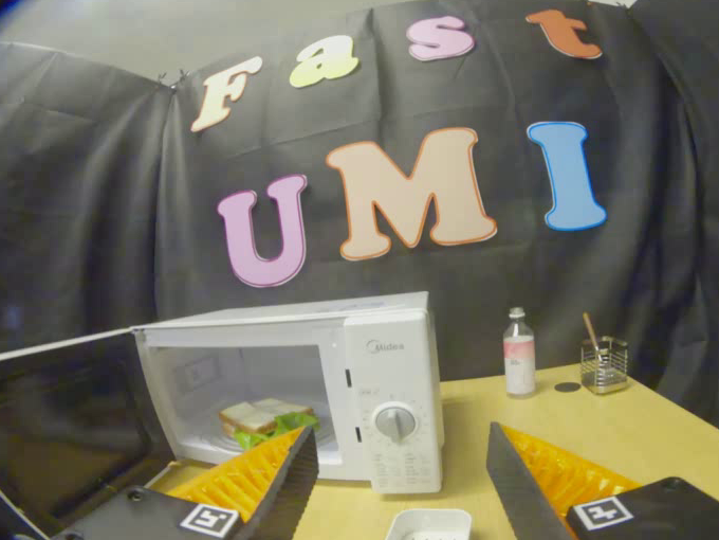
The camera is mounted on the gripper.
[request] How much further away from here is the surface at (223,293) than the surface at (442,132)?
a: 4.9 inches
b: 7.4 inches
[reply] b
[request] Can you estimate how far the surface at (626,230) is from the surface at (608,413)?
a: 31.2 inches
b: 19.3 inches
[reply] b
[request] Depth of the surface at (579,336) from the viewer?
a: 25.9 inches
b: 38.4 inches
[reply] a
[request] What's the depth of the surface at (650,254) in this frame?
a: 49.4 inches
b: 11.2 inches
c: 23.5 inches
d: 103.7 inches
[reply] c
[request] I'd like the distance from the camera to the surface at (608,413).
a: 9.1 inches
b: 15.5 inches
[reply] b
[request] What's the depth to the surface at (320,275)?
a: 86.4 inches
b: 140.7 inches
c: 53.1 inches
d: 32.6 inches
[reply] d
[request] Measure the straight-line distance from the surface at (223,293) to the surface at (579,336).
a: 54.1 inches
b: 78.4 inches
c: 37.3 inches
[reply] c
